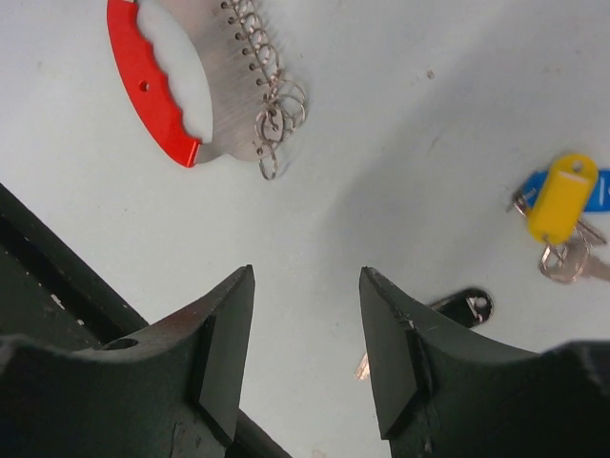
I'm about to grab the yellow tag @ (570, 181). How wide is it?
22 mm
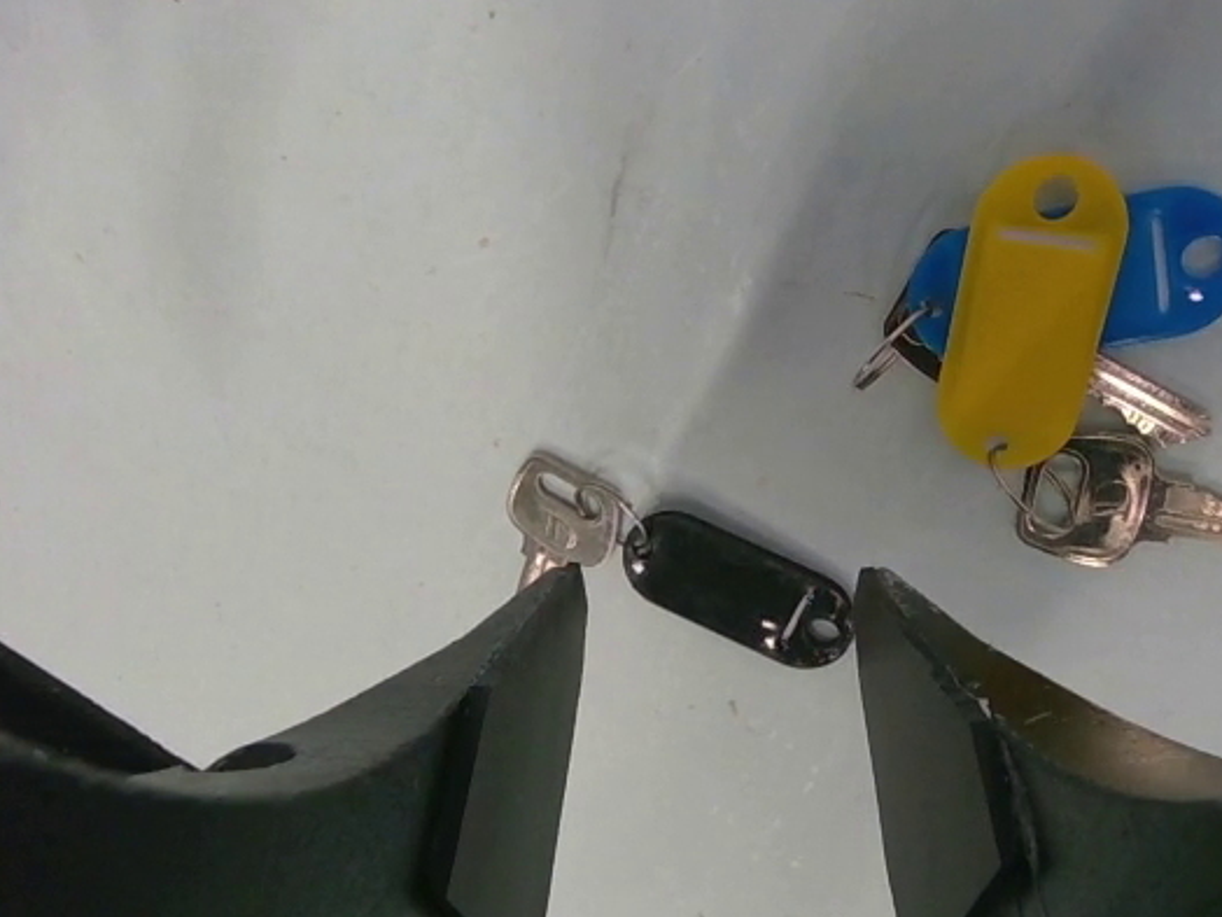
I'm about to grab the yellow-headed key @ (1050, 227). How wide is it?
21 mm
